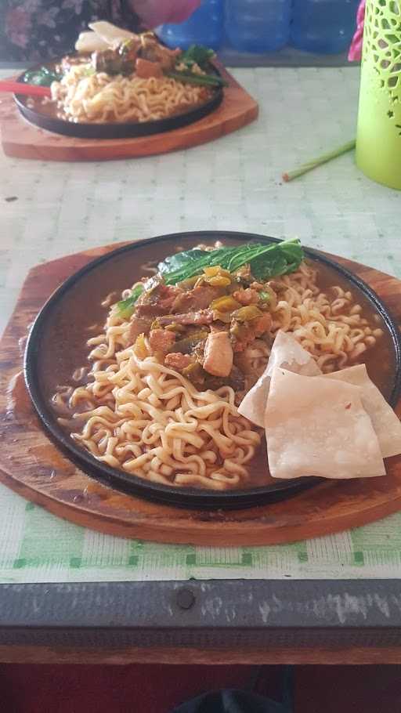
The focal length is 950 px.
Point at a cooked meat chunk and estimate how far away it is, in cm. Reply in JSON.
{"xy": [188, 318], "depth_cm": 60.9}
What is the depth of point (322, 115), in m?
1.01
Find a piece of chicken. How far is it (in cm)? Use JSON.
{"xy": [218, 354], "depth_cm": 58.2}
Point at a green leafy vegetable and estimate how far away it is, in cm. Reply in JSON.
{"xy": [235, 260], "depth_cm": 65.7}
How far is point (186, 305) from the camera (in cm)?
61.8
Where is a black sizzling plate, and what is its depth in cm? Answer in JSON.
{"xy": [114, 127], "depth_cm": 91.3}
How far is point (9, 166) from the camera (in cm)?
92.2
